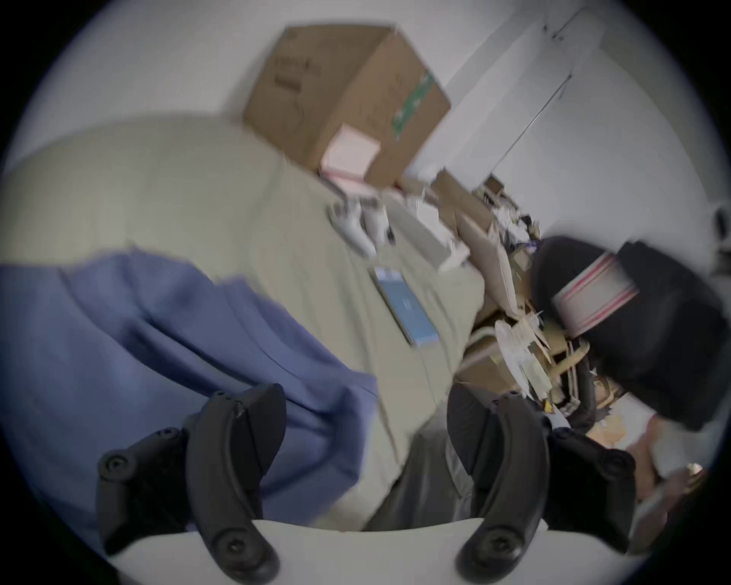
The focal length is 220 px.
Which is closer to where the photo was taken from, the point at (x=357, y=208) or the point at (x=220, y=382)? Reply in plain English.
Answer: Of the two, the point at (x=357, y=208) and the point at (x=220, y=382), the one nearest the camera is the point at (x=220, y=382).
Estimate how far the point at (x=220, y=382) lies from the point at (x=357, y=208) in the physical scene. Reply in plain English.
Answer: The real-world distance between the point at (x=357, y=208) and the point at (x=220, y=382) is approximately 36.9 cm.
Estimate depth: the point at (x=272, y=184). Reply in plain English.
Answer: The point at (x=272, y=184) is at a depth of 38.4 cm.
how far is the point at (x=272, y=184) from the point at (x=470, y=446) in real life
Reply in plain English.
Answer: The vector from the point at (x=470, y=446) to the point at (x=272, y=184) has a length of 48.9 cm.
